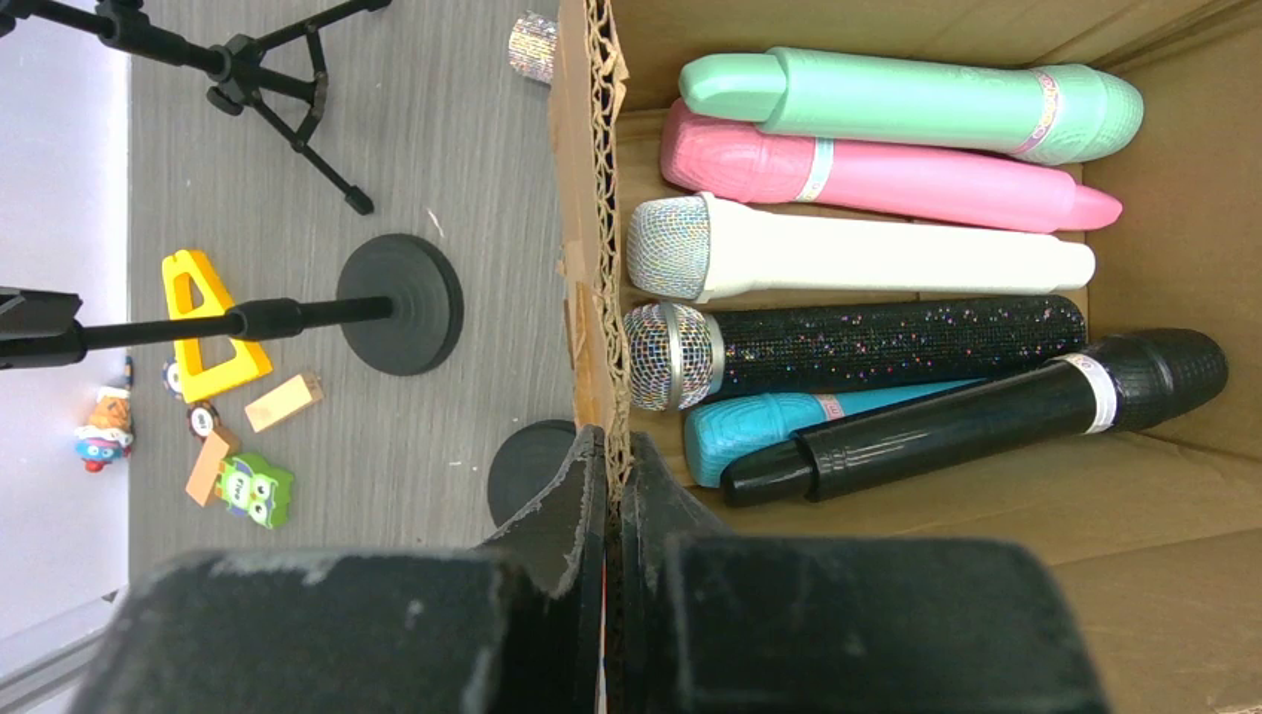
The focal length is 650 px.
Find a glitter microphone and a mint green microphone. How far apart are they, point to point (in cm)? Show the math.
Glitter microphone: pixel (847, 348), depth ≈ 29.3 cm
Mint green microphone: pixel (1049, 115), depth ≈ 28.4 cm
Difference across the image ≈ 13.7 cm
Depth difference = 29.3 - 28.4 = 0.9 cm
Total distance = √(difference across the image² + depth difference²) = √(13.7² + 0.9²) = 13.7 cm
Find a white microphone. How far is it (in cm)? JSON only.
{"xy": [712, 249], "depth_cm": 27.1}
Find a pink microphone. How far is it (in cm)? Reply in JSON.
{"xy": [939, 185], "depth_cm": 29.4}
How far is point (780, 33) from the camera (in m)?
0.24
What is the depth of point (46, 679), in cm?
60.2
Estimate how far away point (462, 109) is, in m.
0.46
